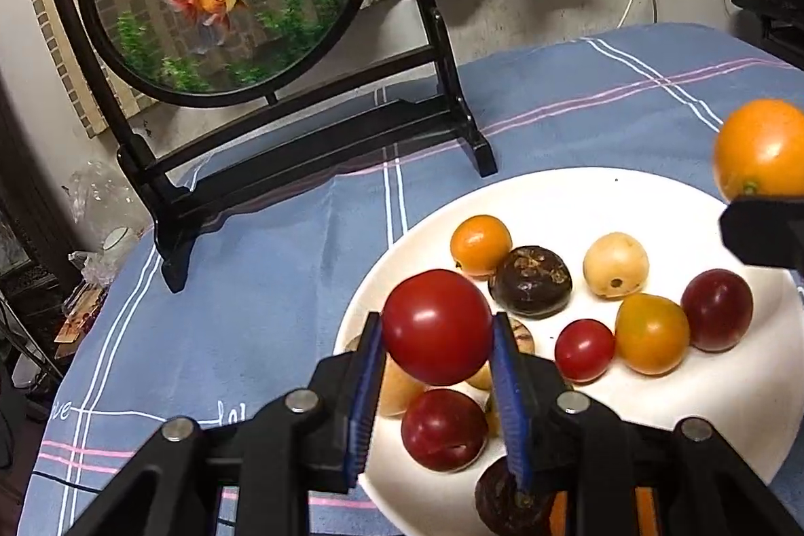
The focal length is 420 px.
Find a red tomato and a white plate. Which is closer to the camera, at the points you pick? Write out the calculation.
Red tomato: pixel (436, 317), depth ~ 10.4 cm
White plate: pixel (750, 390), depth ~ 14.8 cm
Comparison: 10.4 < 14.8
Closer to the camera: red tomato
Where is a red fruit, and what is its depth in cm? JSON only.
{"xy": [444, 427], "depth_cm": 16.0}
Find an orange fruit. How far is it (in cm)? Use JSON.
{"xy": [769, 148], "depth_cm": 7.6}
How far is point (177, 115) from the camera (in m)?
0.982
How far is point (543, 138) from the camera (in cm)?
38.3
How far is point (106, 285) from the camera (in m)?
0.860
